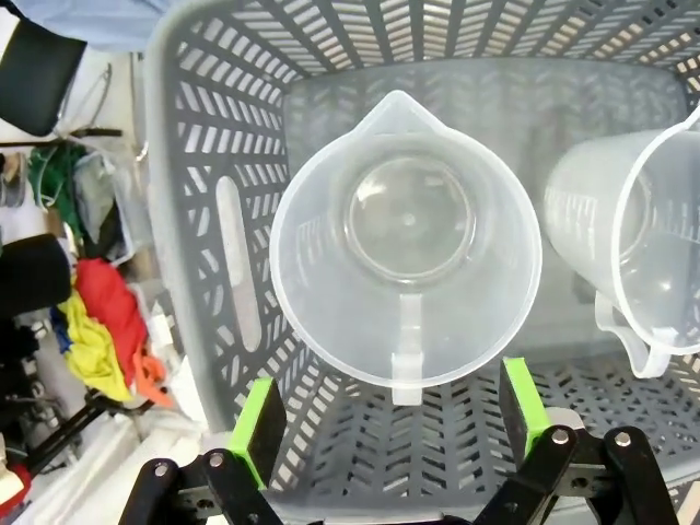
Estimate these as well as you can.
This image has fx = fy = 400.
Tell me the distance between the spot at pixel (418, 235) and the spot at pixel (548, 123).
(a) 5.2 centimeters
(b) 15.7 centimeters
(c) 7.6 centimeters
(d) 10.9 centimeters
(d)
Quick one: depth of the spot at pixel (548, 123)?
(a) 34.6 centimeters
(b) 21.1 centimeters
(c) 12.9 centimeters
(b)
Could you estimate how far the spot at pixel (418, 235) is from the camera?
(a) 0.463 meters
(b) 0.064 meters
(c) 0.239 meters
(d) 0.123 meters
(c)
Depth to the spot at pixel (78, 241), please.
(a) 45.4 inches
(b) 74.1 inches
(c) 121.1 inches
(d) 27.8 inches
(a)
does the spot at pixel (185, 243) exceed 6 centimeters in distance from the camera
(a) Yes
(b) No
(a)
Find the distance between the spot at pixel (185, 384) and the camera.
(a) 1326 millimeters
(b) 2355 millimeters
(a)
